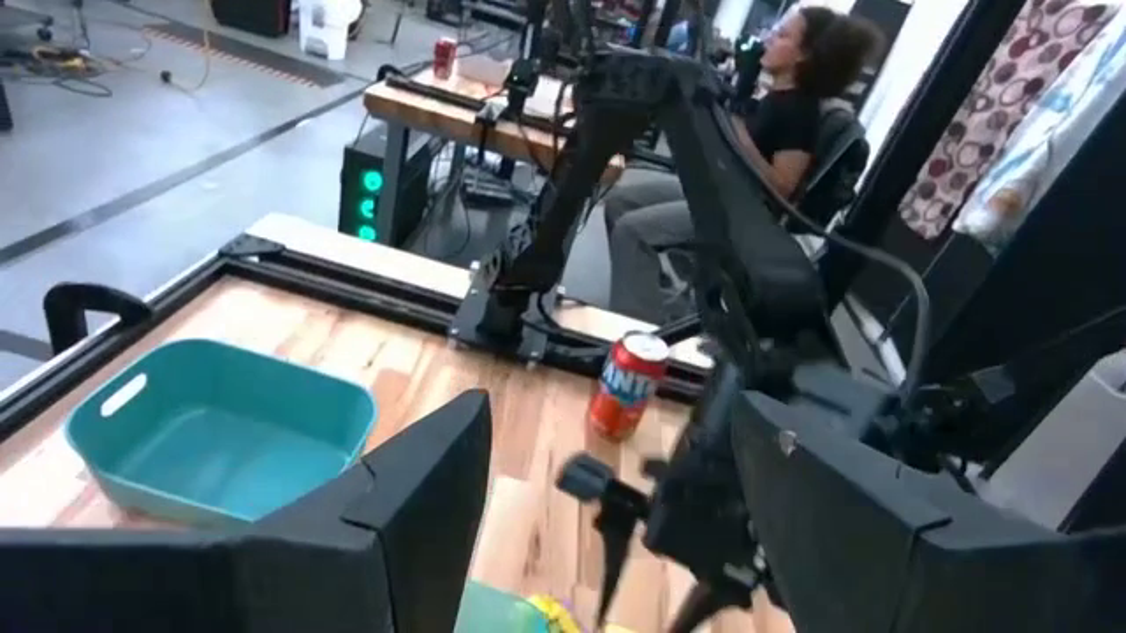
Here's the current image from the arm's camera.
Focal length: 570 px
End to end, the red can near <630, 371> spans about 5 in.
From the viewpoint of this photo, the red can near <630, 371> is 25 in away.
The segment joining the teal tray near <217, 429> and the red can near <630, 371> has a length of 16 in.
